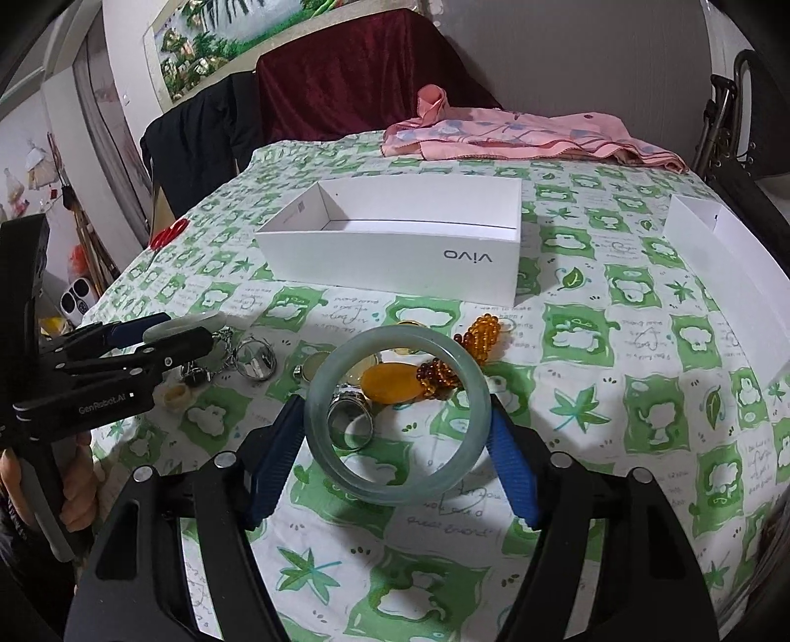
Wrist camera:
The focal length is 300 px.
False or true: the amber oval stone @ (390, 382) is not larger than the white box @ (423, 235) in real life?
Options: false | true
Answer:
true
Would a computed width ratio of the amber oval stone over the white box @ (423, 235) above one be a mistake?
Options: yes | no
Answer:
yes
